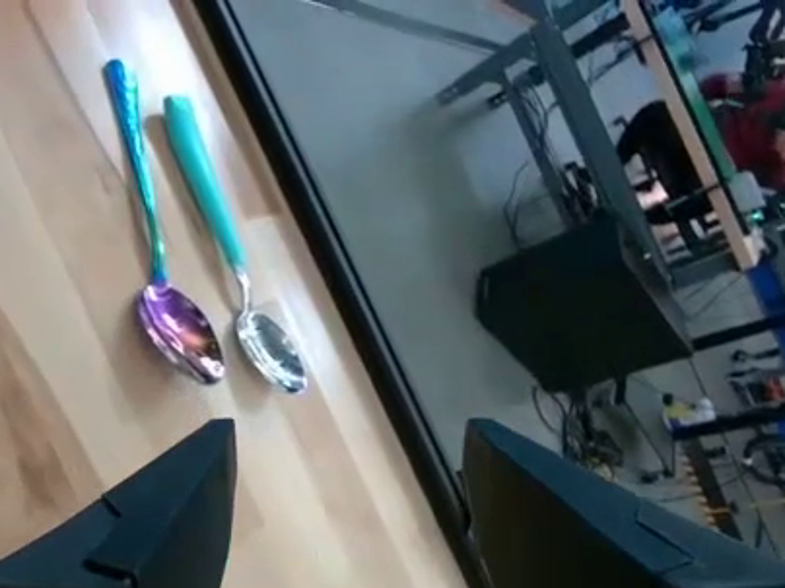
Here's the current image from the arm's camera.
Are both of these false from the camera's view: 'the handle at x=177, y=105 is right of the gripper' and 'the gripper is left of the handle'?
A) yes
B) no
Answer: A
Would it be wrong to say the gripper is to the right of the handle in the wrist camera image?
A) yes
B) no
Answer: B
